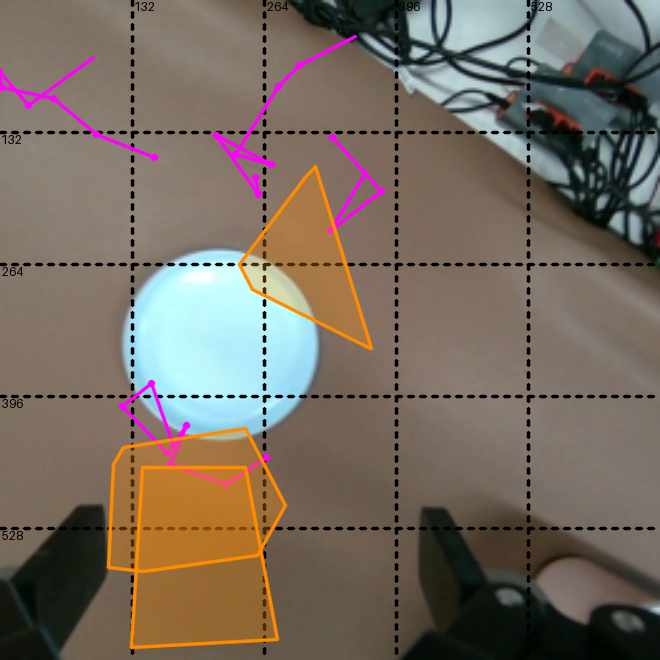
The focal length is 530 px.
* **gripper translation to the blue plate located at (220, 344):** 2.6 inches left / 0.9 inches up / 14.5 inches forward
